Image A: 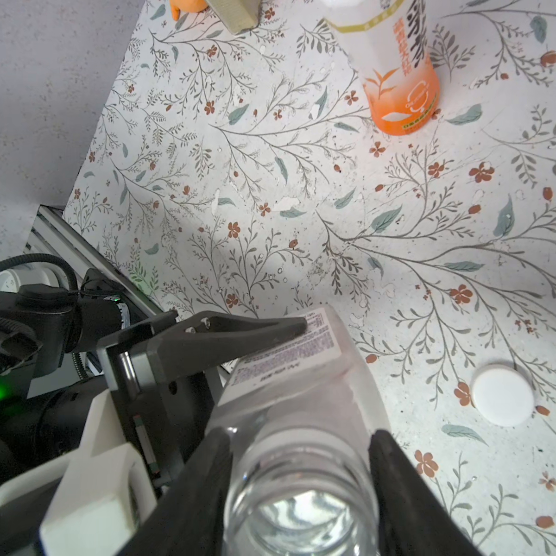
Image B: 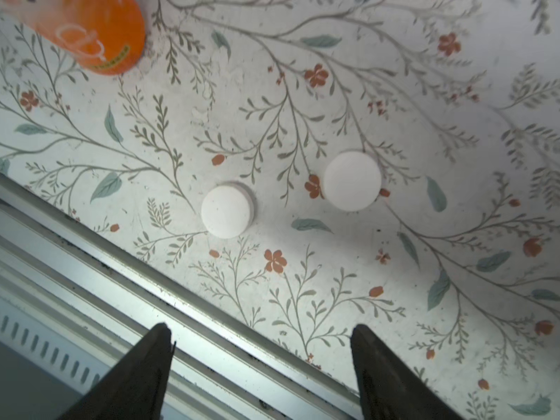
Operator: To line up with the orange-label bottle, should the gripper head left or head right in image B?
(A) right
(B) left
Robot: B
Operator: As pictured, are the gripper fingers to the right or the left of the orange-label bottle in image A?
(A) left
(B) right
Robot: A
